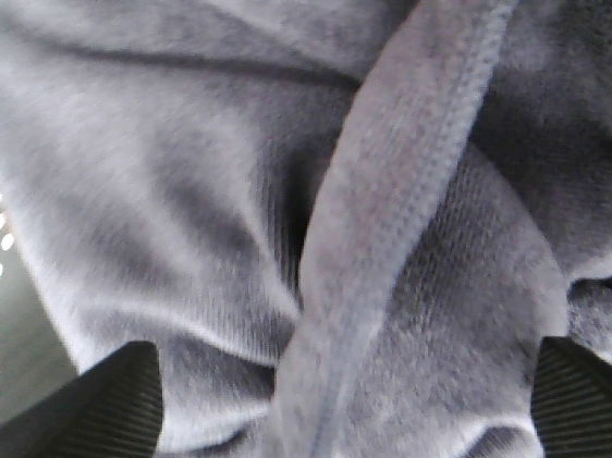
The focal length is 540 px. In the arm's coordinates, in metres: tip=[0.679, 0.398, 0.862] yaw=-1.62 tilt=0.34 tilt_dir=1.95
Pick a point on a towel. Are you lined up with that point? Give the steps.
Towel: pixel (457, 327)
Going straight down, the gripper lands at: (346, 378)
Error right in the image ≈ 0.022 m
Error up in the image ≈ 0.000 m
Image right, in the arm's axes = (cos(yaw), sin(yaw)) = (cos(-1.62), sin(-1.62)) = (-0.049, -0.999)
Image up, in the arm's axes = (-sin(yaw), cos(yaw)) = (0.999, -0.049)
Move = error right · image right + error up · image up = 0.022 · (-0.049, -0.999) + 0.000 · (0.999, -0.049) = (-0.001, -0.022) m
Target = tip + move = (0.679, 0.398) + (-0.001, -0.022) = (0.678, 0.376) m
Distance to move = √((-0.001)² + (-0.022)²) = 0.022 m
Lined up (within 0.02 m)? 0.022 ≥ 0.02, so no
